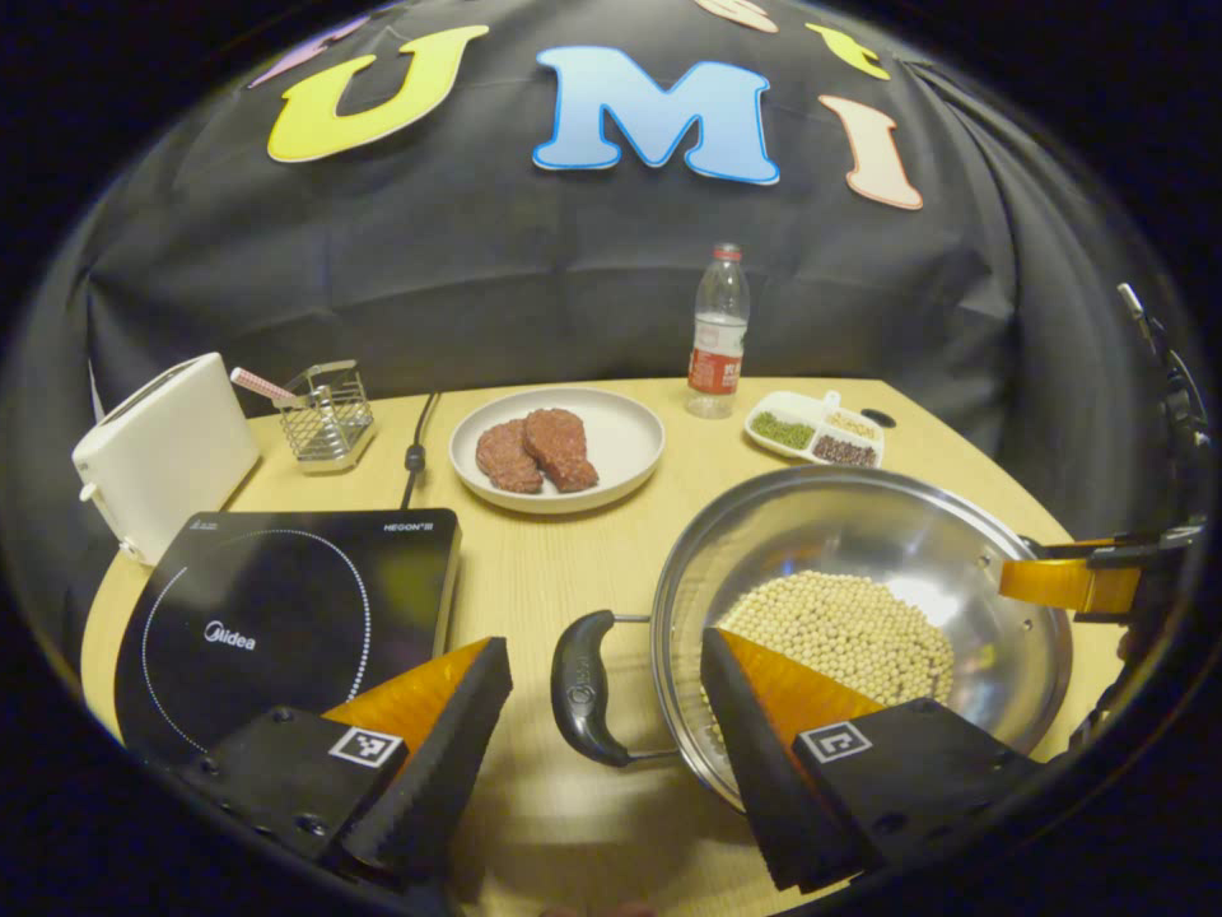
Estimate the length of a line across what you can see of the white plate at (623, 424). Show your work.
Real size ~ 21.8 cm
Edge pixels: (449, 450), (661, 450)
Size in the image = 661 - 449 = 212 px
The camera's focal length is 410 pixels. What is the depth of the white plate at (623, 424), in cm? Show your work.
Distance from the camera = focal length * real size / size in the image = 410 * 21.8 / 212 = 42.2 cm
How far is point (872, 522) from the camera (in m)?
0.249
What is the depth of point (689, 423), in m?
0.493
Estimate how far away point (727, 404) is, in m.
0.488
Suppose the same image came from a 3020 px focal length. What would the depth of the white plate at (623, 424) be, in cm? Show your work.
Distance from the camera = focal length * real size / size in the image = 3020 * 21.8 / 212 = 310.5 cm
